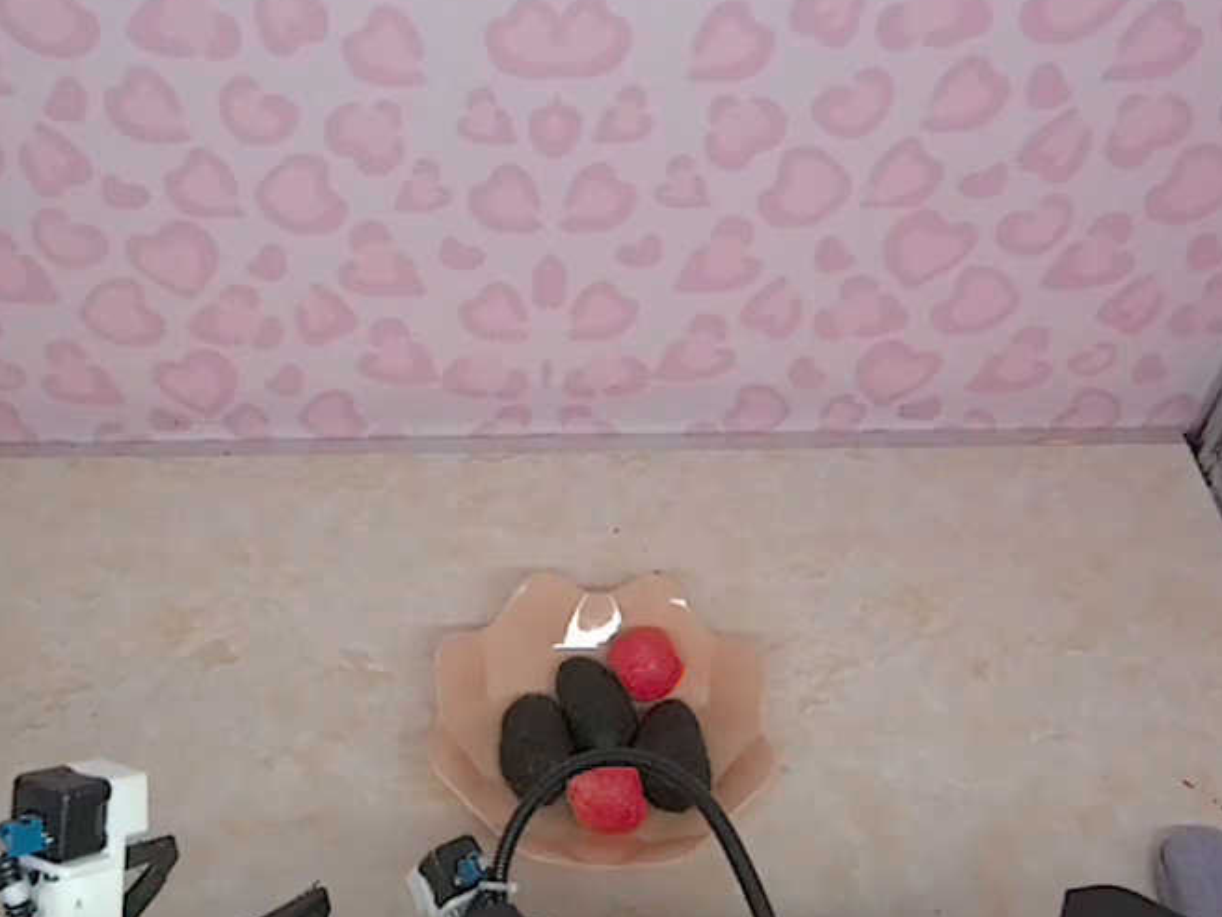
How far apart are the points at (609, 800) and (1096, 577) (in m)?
0.486
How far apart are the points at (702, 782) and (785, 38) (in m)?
0.530
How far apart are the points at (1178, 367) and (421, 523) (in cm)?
67.3
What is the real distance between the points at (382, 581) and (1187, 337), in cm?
71.5
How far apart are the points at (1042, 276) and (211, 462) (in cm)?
72.3
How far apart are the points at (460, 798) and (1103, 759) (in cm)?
48.4
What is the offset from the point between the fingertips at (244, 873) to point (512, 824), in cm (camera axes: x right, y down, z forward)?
13.1, -0.1, 12.0
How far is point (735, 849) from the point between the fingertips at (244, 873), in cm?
24.1
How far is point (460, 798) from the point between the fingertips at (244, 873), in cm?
29.8
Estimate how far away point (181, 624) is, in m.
1.115
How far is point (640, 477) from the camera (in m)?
1.211
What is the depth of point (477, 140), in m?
1.046
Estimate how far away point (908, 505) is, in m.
1.190
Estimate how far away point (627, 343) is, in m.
1.186
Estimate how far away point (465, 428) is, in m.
1.258
